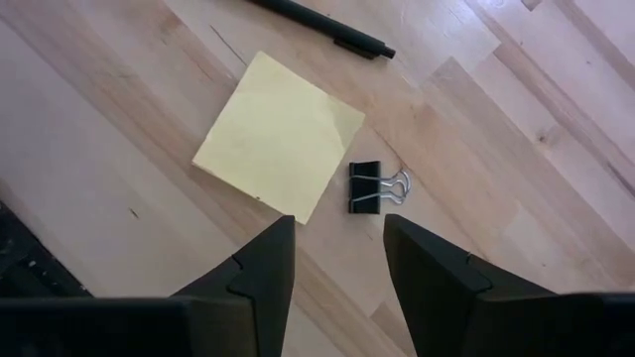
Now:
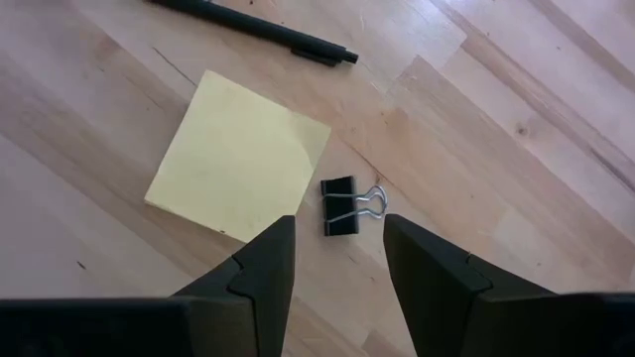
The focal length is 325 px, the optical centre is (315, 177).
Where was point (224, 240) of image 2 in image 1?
[258, 206]
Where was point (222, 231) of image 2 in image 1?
[258, 197]
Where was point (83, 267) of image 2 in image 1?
[135, 214]
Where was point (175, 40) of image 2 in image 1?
[230, 21]
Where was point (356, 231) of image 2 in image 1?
[377, 211]
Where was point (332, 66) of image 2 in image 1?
[370, 59]
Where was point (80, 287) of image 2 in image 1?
[131, 231]
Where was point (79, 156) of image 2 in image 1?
[139, 116]
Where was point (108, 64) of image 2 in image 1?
[170, 37]
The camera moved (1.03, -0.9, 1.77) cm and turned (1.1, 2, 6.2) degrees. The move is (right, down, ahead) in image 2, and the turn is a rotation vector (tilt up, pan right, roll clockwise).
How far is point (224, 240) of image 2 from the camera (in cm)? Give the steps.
Match in image 1: (258, 206)
Lens distortion: small
With the camera's turn undone = (258, 206) rotated by (-1.1, -2, -6.2) degrees = (250, 219)
Parallax in x = 250 - 224 = 26 px
Pixels from centre = 250 - 315 = -65 px
Depth = (focal length * move right - pixels from centre * move ahead) / parallax = (325 * 1.03 - (-65) * 1.77) / 26 = (334.75 - (-115.05)) / 26 = 449.8 / 26 = 17.3 cm
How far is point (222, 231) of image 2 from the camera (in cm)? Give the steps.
Match in image 1: (258, 197)
Lens distortion: small
With the camera's turn undone = (258, 197) rotated by (-1.1, -2, -6.2) degrees = (249, 210)
Parallax in x = 249 - 222 = 27 px
Pixels from centre = 249 - 315 = -66 px
Depth = (focal length * move right - pixels from centre * move ahead) / parallax = (325 * 1.03 - (-66) * 1.77) / 27 = (334.75 - (-116.82)) / 27 = 451.57 / 27 = 16.7 cm
